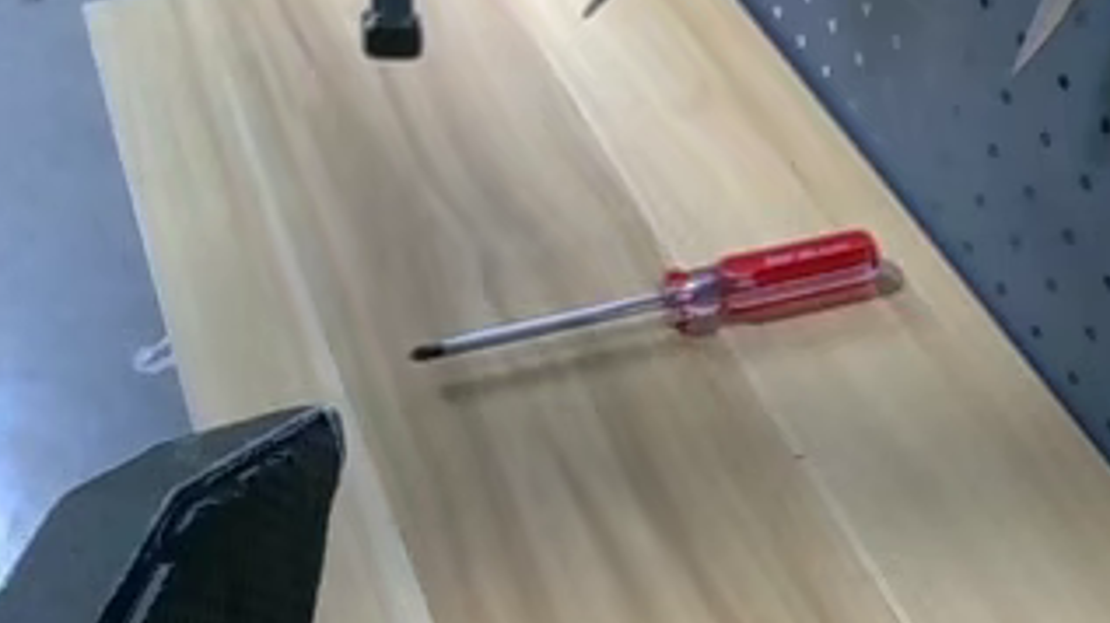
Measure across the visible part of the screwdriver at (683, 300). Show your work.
Actual size ~ 18.9 cm
Edge pixels: (411, 356), (888, 259)
Apparent size = sqrt((888 - 411)**2 + (356 - 259)**2) = 487 px
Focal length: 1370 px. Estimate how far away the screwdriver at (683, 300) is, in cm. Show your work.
Distance = focal length * actual size / apparent size = 1370 * 18.9 / 487 = 53.2 cm
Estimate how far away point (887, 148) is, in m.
0.582
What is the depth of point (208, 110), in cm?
59.6
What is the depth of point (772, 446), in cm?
48.3
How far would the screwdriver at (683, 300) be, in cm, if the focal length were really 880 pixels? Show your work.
Distance = focal length * actual size / apparent size = 880 * 18.9 / 487 = 34.2 cm
